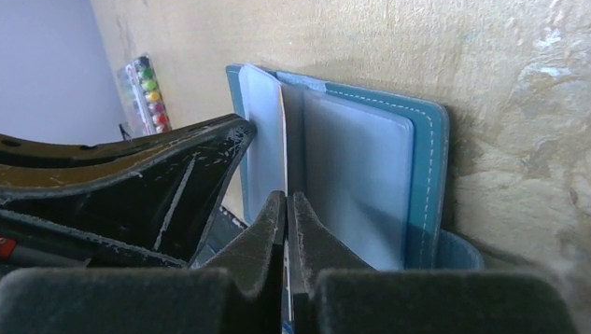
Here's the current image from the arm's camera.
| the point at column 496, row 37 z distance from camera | 3.9 in |
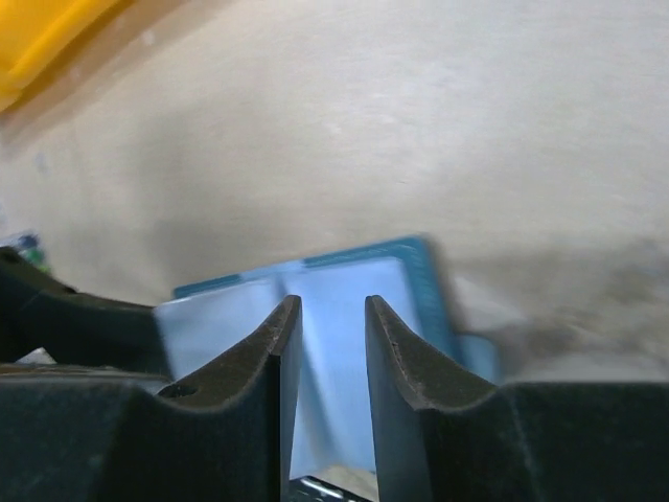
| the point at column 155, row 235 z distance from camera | 10.2 in |
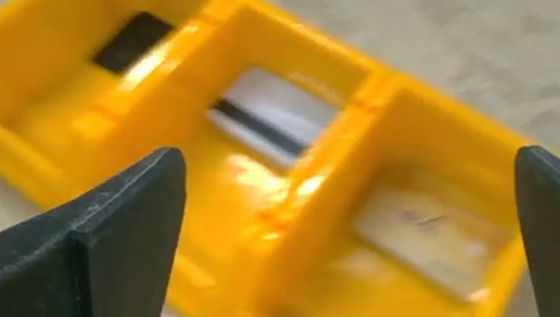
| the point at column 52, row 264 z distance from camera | 3.5 in |
